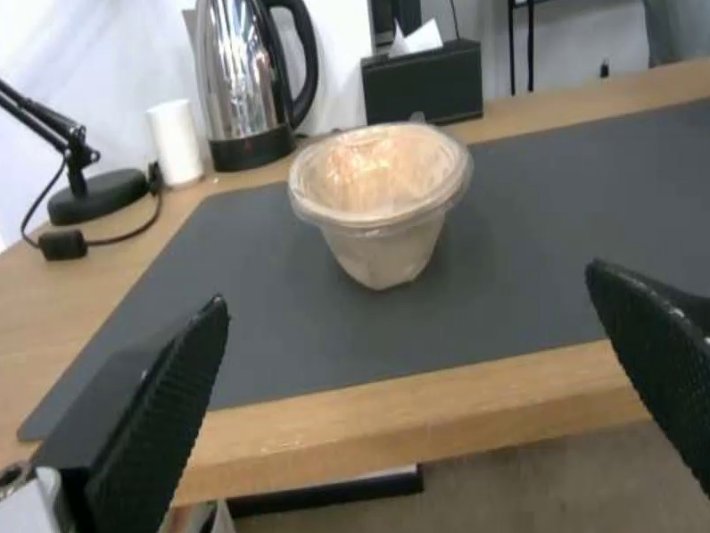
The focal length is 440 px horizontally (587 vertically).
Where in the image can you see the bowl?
[379,195]

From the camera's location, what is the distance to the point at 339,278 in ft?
1.22

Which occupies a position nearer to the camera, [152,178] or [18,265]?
[18,265]

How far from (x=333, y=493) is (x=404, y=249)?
104.7 centimetres

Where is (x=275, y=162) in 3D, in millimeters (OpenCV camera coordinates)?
(-135, -133, 740)

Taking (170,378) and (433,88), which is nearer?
(170,378)

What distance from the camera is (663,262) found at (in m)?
0.30

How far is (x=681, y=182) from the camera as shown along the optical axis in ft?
1.31

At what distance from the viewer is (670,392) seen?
0.291 ft

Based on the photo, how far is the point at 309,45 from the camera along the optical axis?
29.23 inches

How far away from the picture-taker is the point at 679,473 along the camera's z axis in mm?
1125

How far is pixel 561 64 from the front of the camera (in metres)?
2.64

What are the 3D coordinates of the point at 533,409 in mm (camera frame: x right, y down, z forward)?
(92, 55, 223)

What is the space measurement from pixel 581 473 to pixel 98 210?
4.048 ft

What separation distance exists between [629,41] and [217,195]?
2.88m

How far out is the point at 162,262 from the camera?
478 mm

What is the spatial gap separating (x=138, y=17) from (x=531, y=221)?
2.489 feet

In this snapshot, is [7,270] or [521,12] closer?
[7,270]
